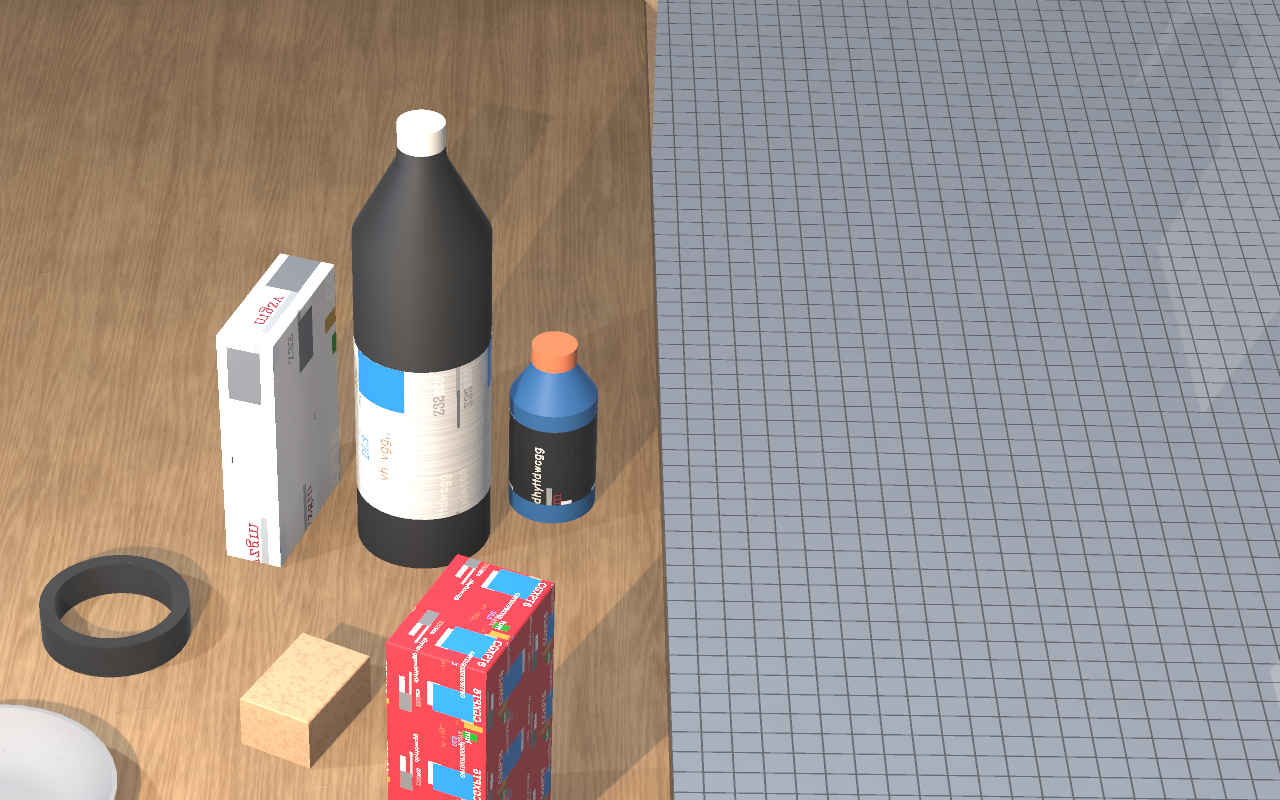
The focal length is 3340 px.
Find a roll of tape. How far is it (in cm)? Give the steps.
Location: (120, 649)
Opposite edges: (40, 621), (190, 611)
Apparent size = √((190 - 40)² + (621 - 611)²) = 150 px
True size ≈ 9.4 cm
Distance from the camera = focal length · true size / apparent size = 3340 · 9.4 / 150 = 209.3 cm
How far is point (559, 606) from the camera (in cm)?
215.5
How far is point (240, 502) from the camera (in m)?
2.159
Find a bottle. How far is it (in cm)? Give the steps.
Location: (422, 356)
Opposite edges: (354, 339), (491, 339)
Apparent size = 491 - 354 = 137 px
True size ≈ 8.6 cm
Distance from the camera = focal length · true size / apparent size = 3340 · 8.6 / 137 = 209.7 cm
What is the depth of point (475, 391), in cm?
212.4
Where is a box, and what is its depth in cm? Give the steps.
Location: (305, 700)
Opposite edges: (261, 749), (350, 649)
Apparent size = √((350 - 261)² + (749 - 649)²) = 134 px
True size ≈ 8.3 cm
Distance from the camera = focal length · true size / apparent size = 3340 · 8.3 / 134 = 206.9 cm
